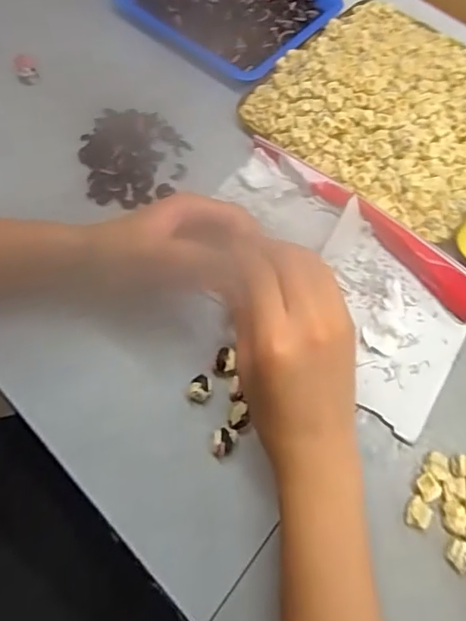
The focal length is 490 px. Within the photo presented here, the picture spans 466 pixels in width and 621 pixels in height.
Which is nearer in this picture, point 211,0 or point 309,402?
point 309,402

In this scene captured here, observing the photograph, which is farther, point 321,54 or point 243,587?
point 321,54

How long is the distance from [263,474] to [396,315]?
13.8cm

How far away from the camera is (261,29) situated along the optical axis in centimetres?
45.4

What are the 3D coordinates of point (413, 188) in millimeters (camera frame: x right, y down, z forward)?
(152, -103, 382)

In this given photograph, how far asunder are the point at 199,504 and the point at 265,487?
4.2 cm

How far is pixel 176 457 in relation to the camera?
1.249ft

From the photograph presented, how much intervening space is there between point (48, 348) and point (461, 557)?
0.979 feet

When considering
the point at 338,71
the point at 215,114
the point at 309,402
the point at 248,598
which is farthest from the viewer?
the point at 215,114

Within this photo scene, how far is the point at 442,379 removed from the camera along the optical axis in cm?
36.6

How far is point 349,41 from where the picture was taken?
17.18 inches

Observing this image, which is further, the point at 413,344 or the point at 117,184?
the point at 117,184

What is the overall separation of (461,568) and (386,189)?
25.6 centimetres

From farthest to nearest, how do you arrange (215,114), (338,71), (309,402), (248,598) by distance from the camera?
(215,114), (338,71), (248,598), (309,402)

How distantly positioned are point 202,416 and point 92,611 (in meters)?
0.115

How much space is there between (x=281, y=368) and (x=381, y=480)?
134mm

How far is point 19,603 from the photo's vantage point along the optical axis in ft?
1.258

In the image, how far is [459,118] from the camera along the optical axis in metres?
0.404

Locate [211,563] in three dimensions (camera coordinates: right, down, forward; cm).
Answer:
(-0.4, 13.7, 36.2)

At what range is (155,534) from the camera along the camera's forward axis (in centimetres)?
37.2

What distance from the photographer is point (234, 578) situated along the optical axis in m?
0.357

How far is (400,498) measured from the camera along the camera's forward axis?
356mm

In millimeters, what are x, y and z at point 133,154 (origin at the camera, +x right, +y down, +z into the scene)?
(-87, -145, 446)
